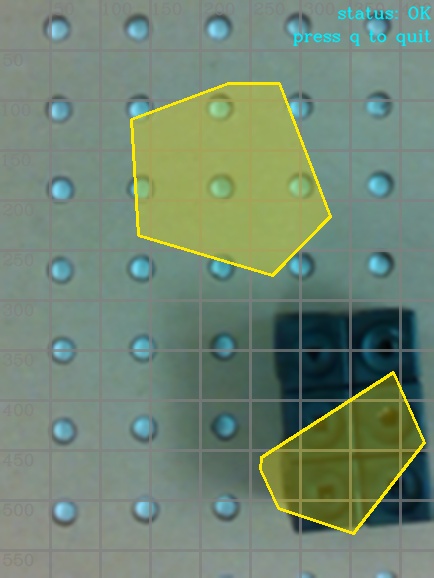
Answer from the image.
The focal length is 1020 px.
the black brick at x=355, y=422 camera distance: 28.7 cm
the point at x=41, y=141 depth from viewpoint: 32.5 cm
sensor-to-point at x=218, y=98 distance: 32.4 cm
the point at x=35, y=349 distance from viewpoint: 32.7 cm
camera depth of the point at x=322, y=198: 32.4 cm
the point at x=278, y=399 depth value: 32.6 cm
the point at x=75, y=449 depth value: 32.7 cm
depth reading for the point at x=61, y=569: 32.8 cm
